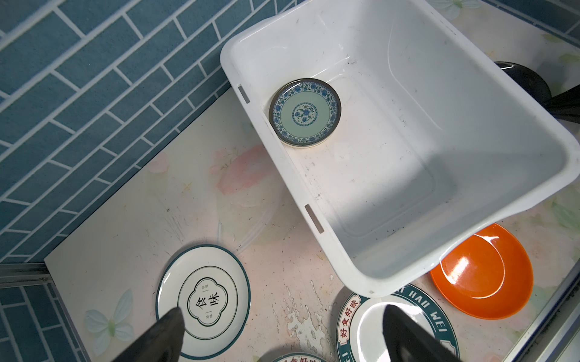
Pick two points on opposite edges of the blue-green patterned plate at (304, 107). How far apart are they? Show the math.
Actual size ≈ 14.3 cm
Edges: (289, 82), (321, 140)
Size in the image = √((321 - 289)² + (140 - 82)²) = 66 px
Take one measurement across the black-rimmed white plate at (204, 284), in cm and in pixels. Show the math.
Actual size ≈ 18.0 cm
Edges: (176, 257), (233, 342)
Size in the image = √((233 - 176)² + (342 - 257)²) = 102 px
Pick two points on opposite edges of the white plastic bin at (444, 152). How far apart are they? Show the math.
Actual size ≈ 31.6 cm
Edges: (284, 181), (491, 61)
Size in the image = √((491 - 284)² + (181 - 61)²) = 239 px
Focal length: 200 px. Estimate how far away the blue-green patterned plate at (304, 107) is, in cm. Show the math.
Depth = focal length · actual size / size in the image = 200 · 14.3 / 66 = 43.3 cm
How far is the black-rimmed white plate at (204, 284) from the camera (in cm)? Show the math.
Depth = focal length · actual size / size in the image = 200 · 18.0 / 102 = 35.3 cm
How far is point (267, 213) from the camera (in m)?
0.412
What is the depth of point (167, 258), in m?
0.413
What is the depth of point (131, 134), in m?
0.419
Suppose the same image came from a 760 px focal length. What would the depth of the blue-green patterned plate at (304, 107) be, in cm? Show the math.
Depth = focal length · actual size / size in the image = 760 · 14.3 / 66 = 164.7 cm
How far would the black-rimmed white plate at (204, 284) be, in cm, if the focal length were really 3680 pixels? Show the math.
Depth = focal length · actual size / size in the image = 3680 · 18.0 / 102 = 649.4 cm
